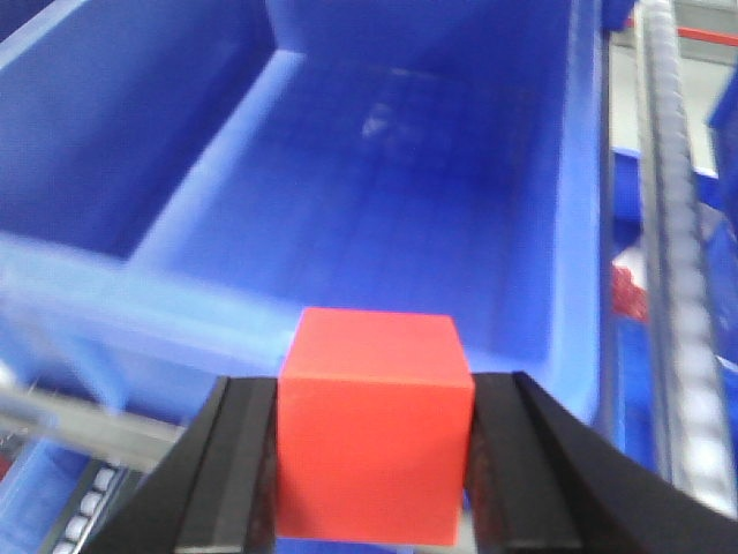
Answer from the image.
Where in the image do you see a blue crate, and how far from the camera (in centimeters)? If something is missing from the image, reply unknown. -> (381, 221), 49.6 centimetres
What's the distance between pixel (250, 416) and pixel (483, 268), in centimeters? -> 38.3 centimetres
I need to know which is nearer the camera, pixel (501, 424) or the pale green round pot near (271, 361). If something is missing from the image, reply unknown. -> unknown
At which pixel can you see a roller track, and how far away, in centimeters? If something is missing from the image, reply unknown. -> (682, 267), 48.5 centimetres
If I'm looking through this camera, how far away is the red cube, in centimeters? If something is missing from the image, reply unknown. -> 9.9 centimetres
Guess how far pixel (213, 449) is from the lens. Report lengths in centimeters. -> 8.9 centimetres
